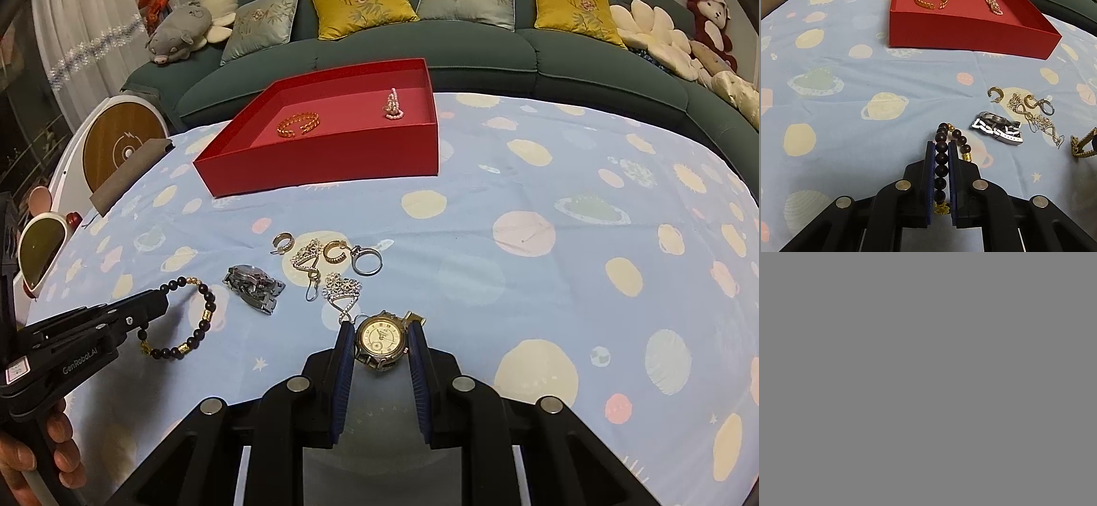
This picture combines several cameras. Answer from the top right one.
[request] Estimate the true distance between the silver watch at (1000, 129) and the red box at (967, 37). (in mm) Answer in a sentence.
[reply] The segment joining the silver watch at (1000, 129) and the red box at (967, 37) has a length of 117 millimeters.
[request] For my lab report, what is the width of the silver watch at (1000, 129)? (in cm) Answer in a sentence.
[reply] The silver watch at (1000, 129) has a width of 2.0 centimeters.
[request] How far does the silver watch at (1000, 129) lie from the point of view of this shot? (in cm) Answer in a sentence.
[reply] From the lens, the silver watch at (1000, 129) is about 17.1 centimeters away.
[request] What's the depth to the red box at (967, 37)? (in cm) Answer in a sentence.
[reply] From the lens, the red box at (967, 37) is about 22.2 centimeters away.
